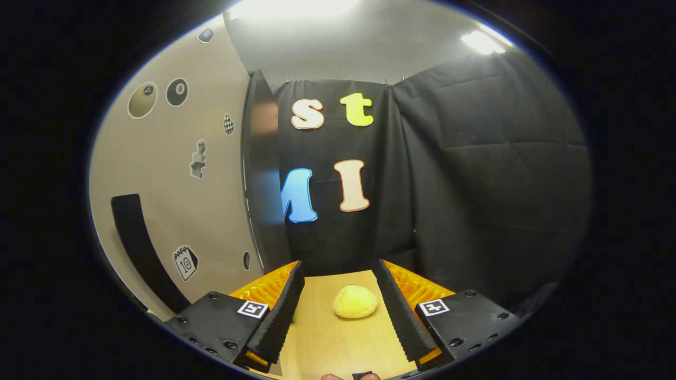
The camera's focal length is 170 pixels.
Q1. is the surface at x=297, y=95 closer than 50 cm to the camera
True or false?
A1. False.

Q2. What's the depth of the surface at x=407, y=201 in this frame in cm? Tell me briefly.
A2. Maybe 88.4 cm.

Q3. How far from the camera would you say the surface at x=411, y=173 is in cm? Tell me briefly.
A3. About 87.6 cm from the camera.

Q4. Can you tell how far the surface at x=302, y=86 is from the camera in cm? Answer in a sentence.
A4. It's 84.7 cm away.

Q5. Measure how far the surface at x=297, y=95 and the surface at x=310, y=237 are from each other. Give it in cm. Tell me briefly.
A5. Just about 94.5 cm.

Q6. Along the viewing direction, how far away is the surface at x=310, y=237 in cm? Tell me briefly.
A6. Around 87.6 cm.

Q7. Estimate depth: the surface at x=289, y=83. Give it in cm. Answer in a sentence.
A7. The surface at x=289, y=83 sits about 82.2 cm away.

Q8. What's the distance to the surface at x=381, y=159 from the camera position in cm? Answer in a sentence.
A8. It's about 93.8 cm away.

